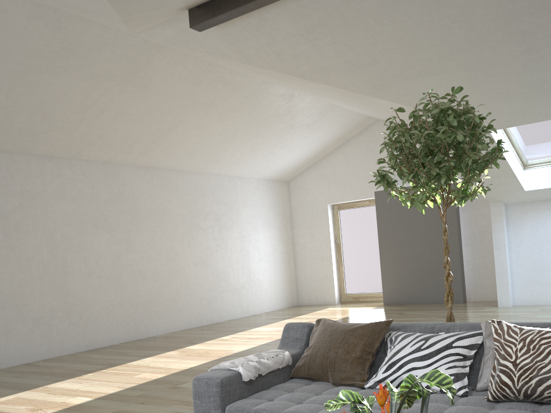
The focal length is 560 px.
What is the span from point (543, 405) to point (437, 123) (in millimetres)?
1626

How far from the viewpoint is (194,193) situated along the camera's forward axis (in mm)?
10287

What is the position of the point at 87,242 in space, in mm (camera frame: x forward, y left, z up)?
(8415, 2741, -540)

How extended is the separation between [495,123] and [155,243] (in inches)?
219

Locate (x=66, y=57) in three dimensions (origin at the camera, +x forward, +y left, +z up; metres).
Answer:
(6.47, 2.26, 1.61)

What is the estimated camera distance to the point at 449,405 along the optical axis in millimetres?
2349

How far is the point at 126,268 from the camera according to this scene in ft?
29.1

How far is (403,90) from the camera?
21.8ft

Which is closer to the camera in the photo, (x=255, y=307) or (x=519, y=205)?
(x=519, y=205)

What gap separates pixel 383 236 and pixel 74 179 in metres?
5.64

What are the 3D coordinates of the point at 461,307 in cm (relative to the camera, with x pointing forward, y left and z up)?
(929, -318, -171)

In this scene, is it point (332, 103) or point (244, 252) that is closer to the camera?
point (332, 103)

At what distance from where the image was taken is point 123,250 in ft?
29.2

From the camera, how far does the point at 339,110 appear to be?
1029 centimetres

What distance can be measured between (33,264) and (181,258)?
2656mm

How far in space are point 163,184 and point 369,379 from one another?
7.29 meters

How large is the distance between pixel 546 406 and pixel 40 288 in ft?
23.1

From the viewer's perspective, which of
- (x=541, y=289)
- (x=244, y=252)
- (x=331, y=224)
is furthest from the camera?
(x=331, y=224)

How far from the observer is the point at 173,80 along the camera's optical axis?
7.59 meters

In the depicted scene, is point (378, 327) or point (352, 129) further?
point (352, 129)

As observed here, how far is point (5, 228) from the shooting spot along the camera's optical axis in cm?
750

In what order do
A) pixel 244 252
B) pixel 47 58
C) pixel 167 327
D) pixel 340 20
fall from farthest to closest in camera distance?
pixel 244 252 > pixel 167 327 > pixel 47 58 > pixel 340 20

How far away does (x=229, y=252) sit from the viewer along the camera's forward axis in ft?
35.5
